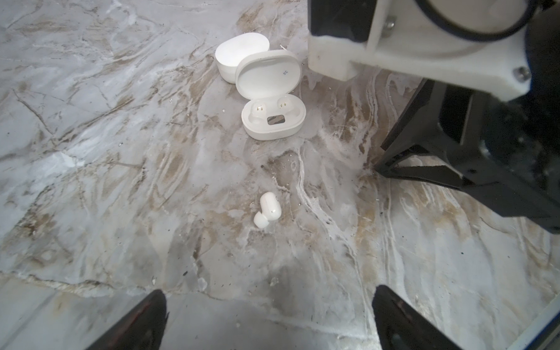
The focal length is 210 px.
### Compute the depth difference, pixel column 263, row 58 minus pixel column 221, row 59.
-37 mm

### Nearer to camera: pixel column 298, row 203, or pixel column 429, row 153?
pixel column 429, row 153

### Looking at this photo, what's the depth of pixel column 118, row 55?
247 mm

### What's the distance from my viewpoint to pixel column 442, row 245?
167 mm

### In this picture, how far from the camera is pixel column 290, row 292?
148 mm

